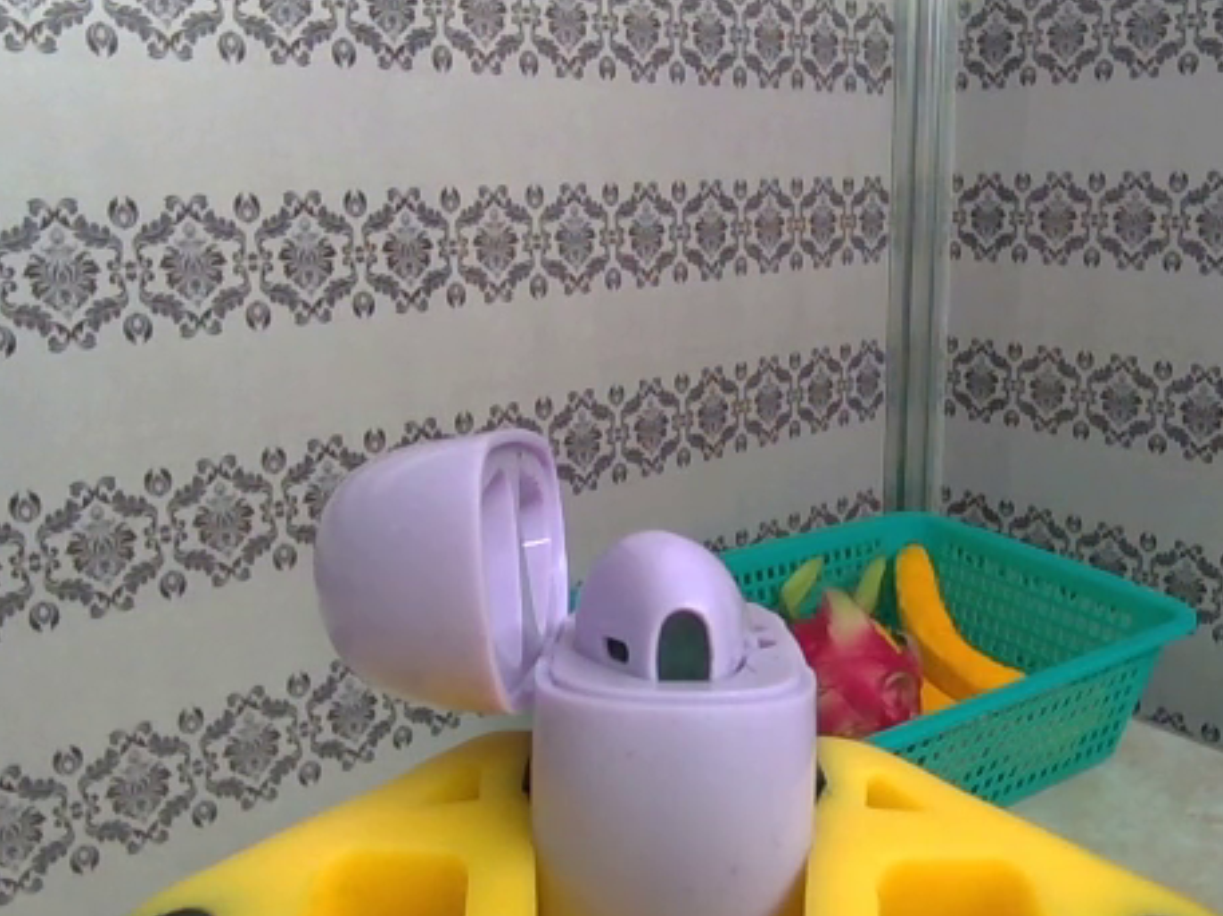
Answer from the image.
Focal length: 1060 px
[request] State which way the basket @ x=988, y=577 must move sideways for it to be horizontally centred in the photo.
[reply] left
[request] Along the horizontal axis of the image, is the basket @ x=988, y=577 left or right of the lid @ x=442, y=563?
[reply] right
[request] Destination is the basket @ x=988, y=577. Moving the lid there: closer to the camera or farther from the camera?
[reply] farther
